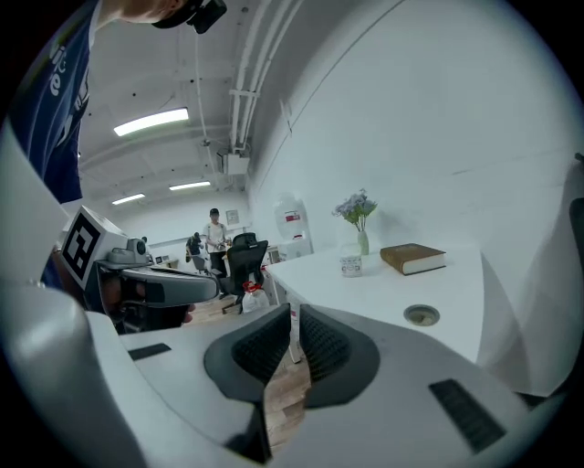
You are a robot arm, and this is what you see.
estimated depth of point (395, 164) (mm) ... 582
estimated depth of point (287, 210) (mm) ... 1543
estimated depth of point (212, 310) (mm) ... 1945
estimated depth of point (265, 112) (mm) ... 2270
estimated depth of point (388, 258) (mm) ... 473
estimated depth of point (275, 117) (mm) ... 1885
